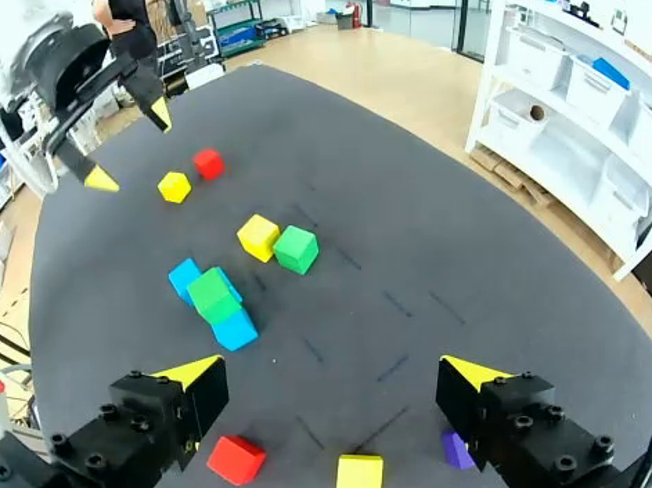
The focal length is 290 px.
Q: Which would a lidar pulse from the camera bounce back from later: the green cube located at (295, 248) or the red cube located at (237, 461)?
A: The green cube
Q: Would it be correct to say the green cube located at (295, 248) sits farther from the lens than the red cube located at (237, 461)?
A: Yes
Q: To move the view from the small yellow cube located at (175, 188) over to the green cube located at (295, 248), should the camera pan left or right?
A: Right
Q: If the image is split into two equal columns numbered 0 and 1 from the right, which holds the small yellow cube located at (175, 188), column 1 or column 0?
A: Column 1
